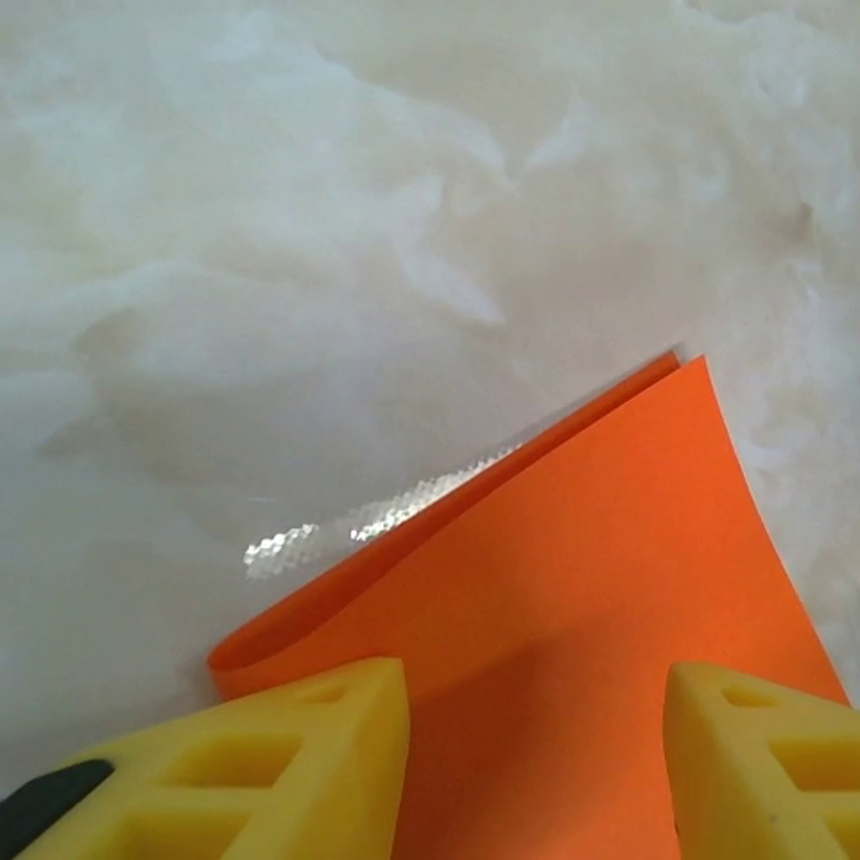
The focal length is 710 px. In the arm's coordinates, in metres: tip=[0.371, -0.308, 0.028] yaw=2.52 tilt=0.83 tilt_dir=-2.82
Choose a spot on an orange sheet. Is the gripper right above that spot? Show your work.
Orange sheet: at (606, 556)
Going straight down, the gripper lands at: (491, 681)
Gap right in the picture ≈ 0.020 m
Gap up in the picture ≈ 0.018 m
Picture right, in the arm's axes = (cos(yaw), sin(yaw)) = (cos(2.52), sin(2.52)) = (-0.813, 0.582)
Picture up, in the arm's axes = (-sin(yaw), cos(yaw)) = (-0.582, -0.813)
Move = gap right × picture right + gap up × picture up = 0.020 × (-0.813, 0.582) + 0.018 × (-0.582, -0.813) = (-0.027, -0.003) m
Goal = tip + move = (0.371, -0.308) + (-0.027, -0.003) = (0.344, -0.311) m
Distance to move = √((-0.027)² + (-0.003)²) = 0.027 m
Lined up (within 0.02 m)? 0.027 ≥ 0.02, so no
